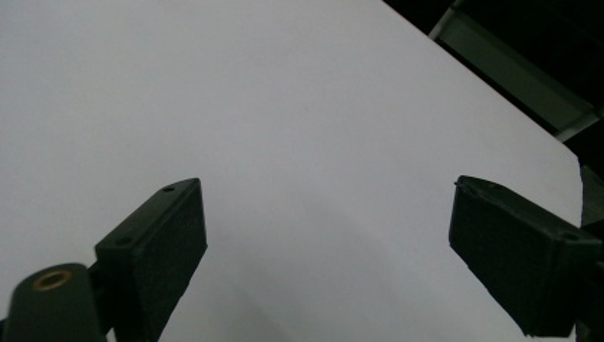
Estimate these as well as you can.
| measured distance the white table at pixel (285,107) to the point at (91,198) (meters) | 0.134 |
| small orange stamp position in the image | not in view |
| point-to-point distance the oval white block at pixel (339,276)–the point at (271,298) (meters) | not in this picture |
